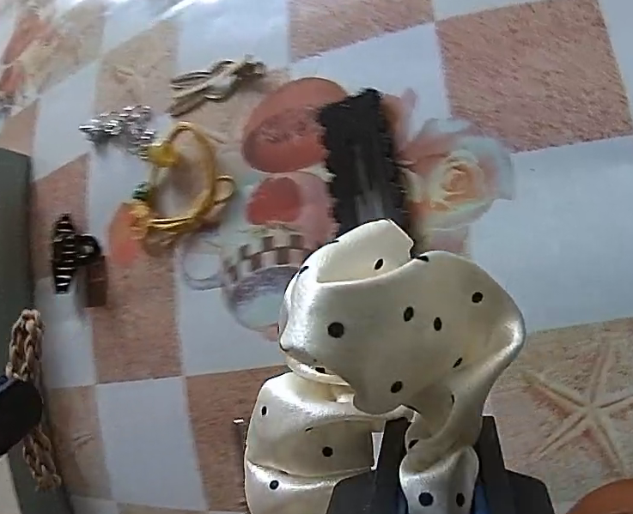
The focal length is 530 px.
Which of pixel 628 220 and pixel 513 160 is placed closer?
pixel 628 220

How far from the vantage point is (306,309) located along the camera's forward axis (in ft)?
0.306

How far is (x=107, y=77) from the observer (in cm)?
28.6

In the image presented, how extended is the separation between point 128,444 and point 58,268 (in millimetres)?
99

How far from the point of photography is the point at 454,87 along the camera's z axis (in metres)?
0.190

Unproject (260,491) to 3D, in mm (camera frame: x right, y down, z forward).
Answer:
(-17, 60, 129)

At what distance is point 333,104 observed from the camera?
210 millimetres

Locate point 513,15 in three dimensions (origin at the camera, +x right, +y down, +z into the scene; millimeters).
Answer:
(72, -98, 184)

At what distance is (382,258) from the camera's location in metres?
0.099

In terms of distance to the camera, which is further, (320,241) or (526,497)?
(320,241)

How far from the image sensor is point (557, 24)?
0.175 m

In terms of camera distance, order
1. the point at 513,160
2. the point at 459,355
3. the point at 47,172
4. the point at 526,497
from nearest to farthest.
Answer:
the point at 526,497, the point at 459,355, the point at 513,160, the point at 47,172

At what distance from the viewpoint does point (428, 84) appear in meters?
0.195

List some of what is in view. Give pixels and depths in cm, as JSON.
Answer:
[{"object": "scrunchie", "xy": [397, 335], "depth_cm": 9.5}]

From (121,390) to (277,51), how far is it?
17.7cm

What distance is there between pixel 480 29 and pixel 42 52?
12.22 inches

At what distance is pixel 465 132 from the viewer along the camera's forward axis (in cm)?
18.6

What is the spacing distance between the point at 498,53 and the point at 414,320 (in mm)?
137
